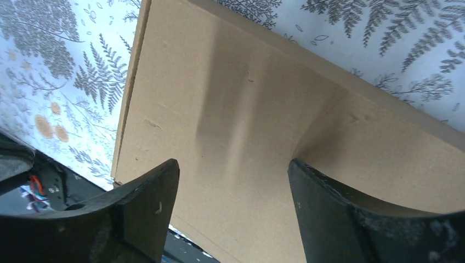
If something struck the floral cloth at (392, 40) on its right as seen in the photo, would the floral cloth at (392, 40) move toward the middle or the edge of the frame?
the middle
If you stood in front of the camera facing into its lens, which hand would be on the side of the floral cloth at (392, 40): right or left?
left
